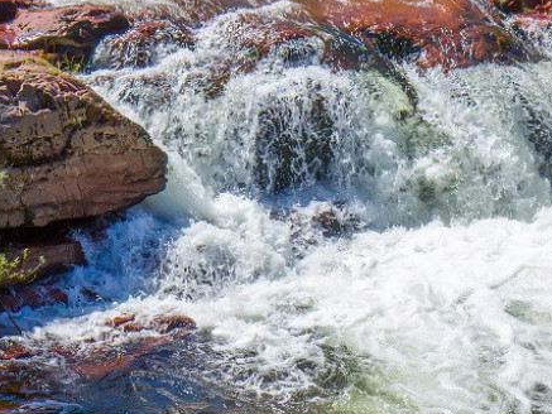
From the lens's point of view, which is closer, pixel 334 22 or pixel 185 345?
pixel 185 345

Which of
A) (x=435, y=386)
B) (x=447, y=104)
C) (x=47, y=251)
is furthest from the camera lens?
(x=447, y=104)

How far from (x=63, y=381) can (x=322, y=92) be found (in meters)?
3.56

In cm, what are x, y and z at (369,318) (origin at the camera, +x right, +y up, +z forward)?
(66, -79, 738)

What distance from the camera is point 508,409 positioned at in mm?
6270

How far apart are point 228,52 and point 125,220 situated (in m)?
1.93

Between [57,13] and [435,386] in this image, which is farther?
[57,13]

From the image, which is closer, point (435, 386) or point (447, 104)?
point (435, 386)

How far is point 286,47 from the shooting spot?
9.33 meters

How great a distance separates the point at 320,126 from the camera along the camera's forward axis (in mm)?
8992

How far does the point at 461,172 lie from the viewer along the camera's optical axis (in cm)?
899

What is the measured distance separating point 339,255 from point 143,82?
2287 millimetres

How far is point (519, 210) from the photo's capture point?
8.91 meters

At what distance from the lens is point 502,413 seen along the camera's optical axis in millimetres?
6240

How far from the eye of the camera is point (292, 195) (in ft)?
29.1

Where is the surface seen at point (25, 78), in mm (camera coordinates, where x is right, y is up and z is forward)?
(-1772, 918, 7766)

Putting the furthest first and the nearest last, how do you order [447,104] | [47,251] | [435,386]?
[447,104]
[47,251]
[435,386]

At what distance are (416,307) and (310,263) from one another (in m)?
1.05

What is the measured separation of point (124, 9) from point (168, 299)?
336 centimetres

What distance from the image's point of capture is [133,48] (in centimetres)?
936

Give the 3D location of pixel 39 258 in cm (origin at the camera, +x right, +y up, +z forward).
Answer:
(-164, -36, 764)

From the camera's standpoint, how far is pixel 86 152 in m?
7.85

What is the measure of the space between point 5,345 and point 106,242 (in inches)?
49.6
